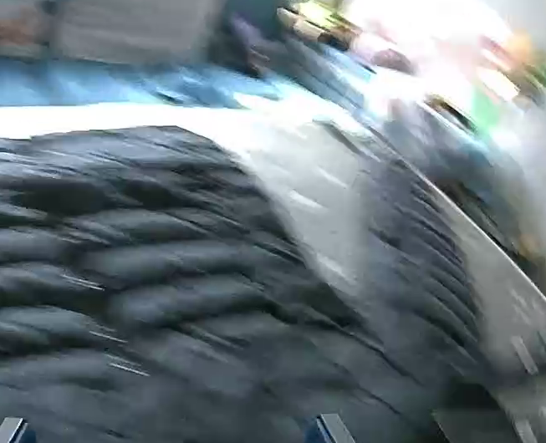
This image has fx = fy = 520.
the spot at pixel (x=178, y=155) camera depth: 0.535 m.
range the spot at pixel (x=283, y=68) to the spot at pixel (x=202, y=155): 2.042 m.
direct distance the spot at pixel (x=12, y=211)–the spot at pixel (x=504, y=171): 1.837 m.
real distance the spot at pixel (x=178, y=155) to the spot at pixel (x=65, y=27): 1.501 m.
